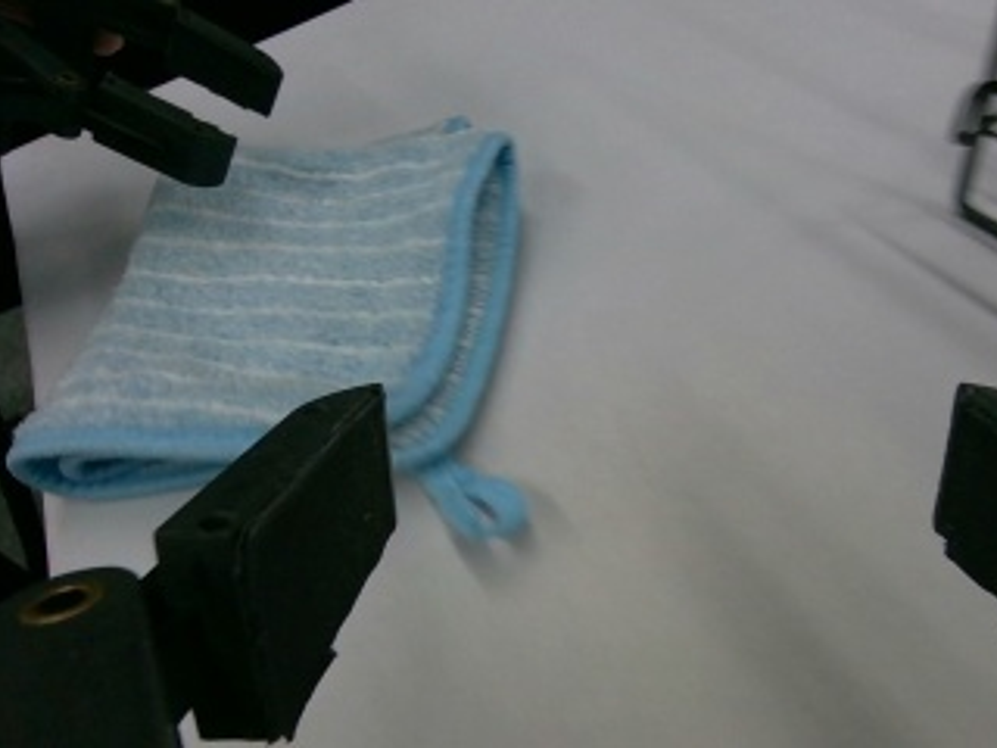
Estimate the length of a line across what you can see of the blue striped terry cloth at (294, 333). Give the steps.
Actual size ≈ 14.4 cm
Edge pixels: (91, 339), (499, 327)
Apparent size = √((499 − 91)² + (339 − 327)²) = 408 px
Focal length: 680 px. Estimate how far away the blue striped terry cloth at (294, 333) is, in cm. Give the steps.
Distance = focal length × actual size ÷ apparent size = 680 × 14.4 ÷ 408 = 24.0 cm
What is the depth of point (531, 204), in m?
0.279
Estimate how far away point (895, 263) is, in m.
0.225
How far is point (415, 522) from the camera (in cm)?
19.9
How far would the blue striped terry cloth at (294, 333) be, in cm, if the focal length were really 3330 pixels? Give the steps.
Distance = focal length × actual size ÷ apparent size = 3330 × 14.4 ÷ 408 = 117.5 cm
